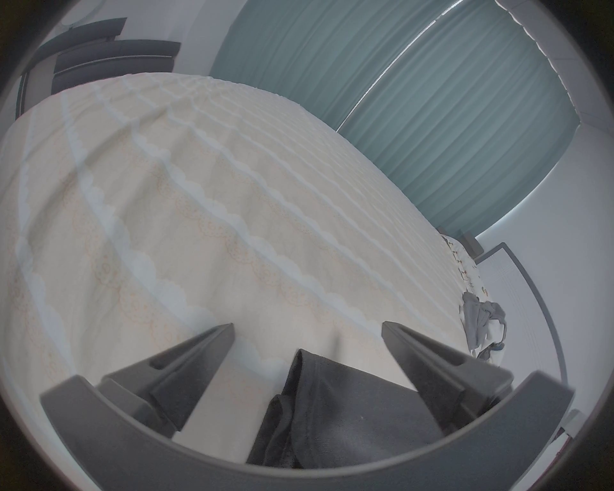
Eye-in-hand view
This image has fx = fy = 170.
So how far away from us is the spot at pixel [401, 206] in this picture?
657 millimetres
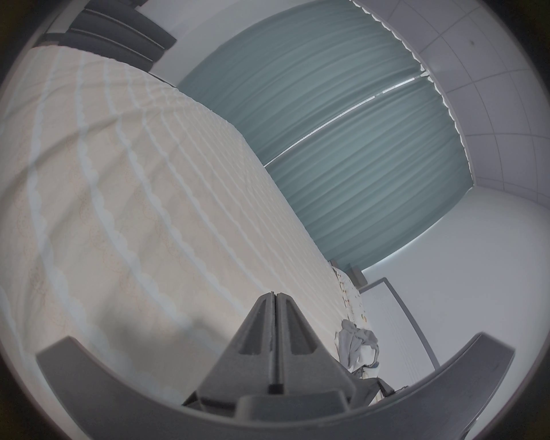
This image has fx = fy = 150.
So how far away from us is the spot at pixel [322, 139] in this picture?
1331 millimetres
